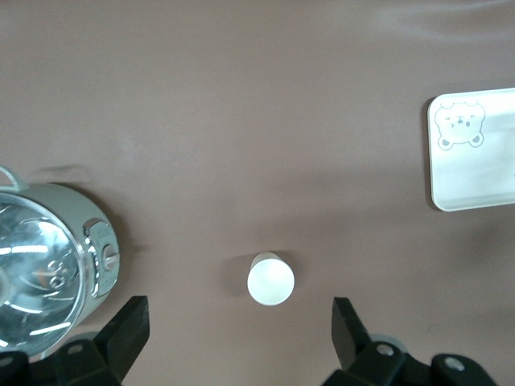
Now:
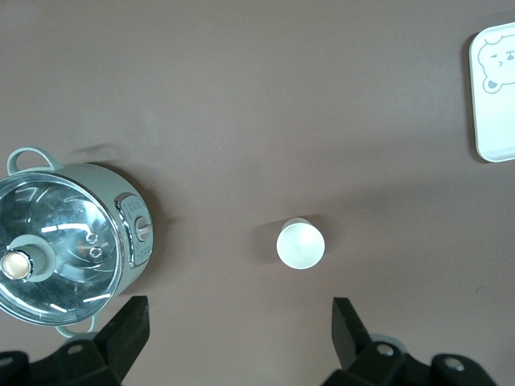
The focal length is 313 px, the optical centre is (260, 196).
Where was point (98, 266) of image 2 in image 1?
[55, 294]
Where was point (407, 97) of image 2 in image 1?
[375, 146]
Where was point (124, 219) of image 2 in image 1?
[90, 245]
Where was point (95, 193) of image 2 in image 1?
[62, 217]
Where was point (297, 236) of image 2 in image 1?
[268, 271]
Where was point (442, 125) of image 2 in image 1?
[404, 174]
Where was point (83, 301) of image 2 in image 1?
[32, 335]
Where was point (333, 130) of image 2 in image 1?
[307, 171]
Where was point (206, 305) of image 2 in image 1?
[168, 339]
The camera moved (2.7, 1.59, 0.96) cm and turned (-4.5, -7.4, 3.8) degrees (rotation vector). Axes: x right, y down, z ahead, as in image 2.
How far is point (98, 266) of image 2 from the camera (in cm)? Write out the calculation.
Match in image 1: (55, 294)
Lens distortion: small
Without the rotation = (55, 294) rotated by (4.5, 7.4, -3.8) degrees = (117, 273)
Disparity in x = 117 − 98 = 19 px
Pixels from centre = 117 − 260 = -143 px
Depth = (focal length × move right − pixels from centre × move ahead) / disparity = (313 × 2.7 − (-143) × 0.96) / 19 = (845.1 − (-137.28)) / 19 = 982.38 / 19 = 51.7 cm
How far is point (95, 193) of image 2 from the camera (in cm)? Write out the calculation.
Match in image 1: (62, 217)
Lens distortion: small
Without the rotation = (62, 217) rotated by (4.5, 7.4, -3.8) degrees = (116, 203)
Disparity in x = 116 − 95 = 21 px
Pixels from centre = 116 − 260 = -144 px
Depth = (focal length × move right − pixels from centre × move ahead) / disparity = (313 × 2.7 − (-144) × 0.96) / 21 = (845.1 − (-138.24)) / 21 = 983.34 / 21 = 46.8 cm
